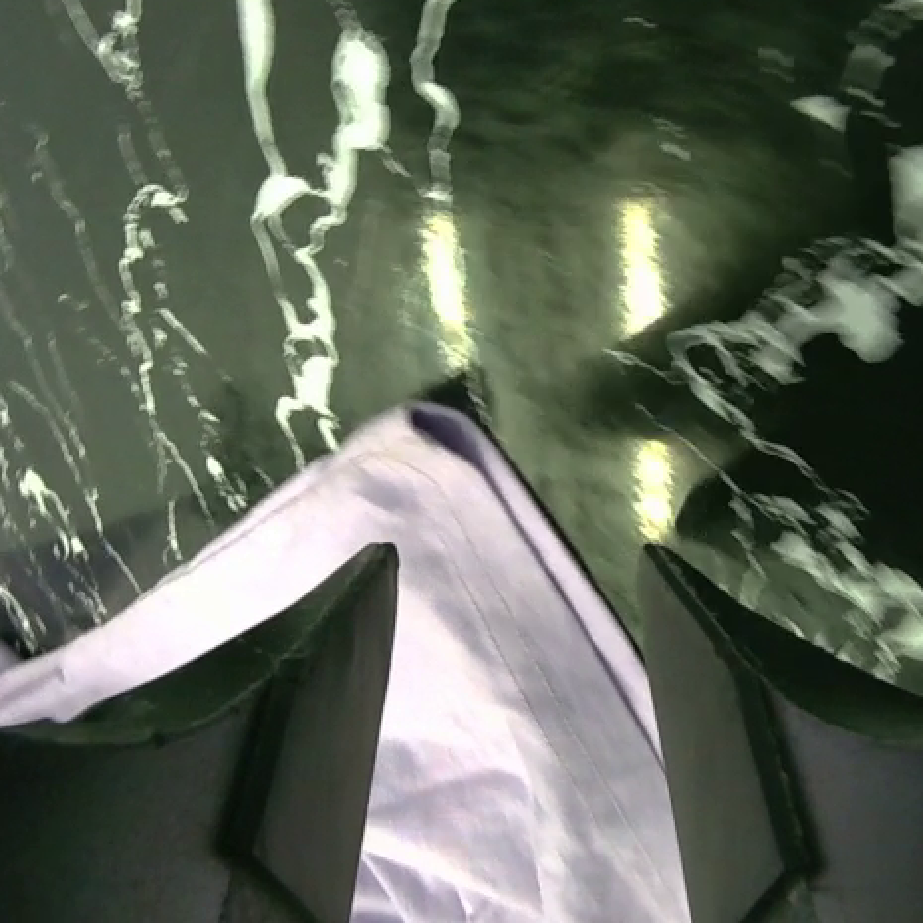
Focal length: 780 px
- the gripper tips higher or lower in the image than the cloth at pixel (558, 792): Higher
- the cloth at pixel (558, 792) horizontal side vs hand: Right
